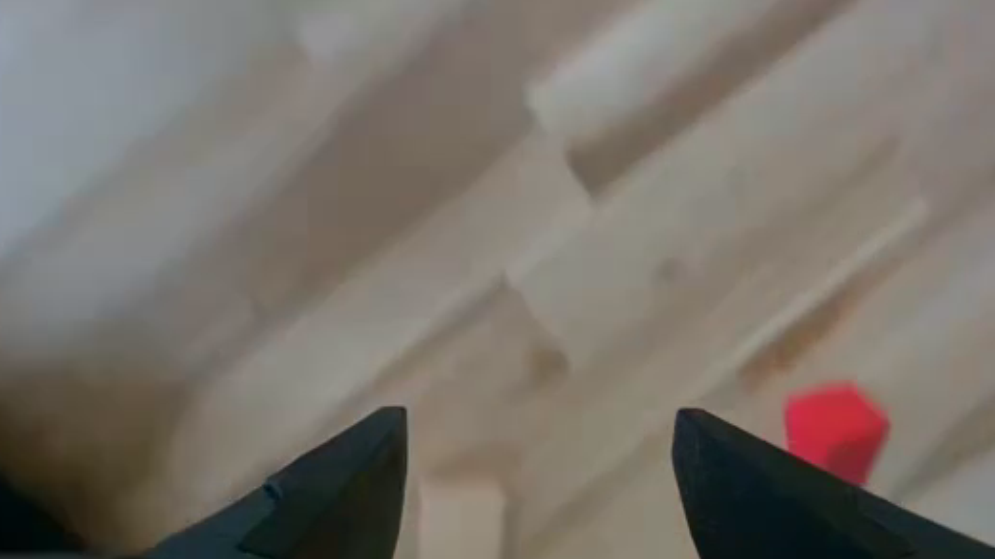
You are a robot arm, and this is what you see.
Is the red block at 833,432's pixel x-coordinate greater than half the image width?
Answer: yes
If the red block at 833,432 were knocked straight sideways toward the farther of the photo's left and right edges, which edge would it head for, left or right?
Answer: left
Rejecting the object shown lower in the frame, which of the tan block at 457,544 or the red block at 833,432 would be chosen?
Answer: the red block
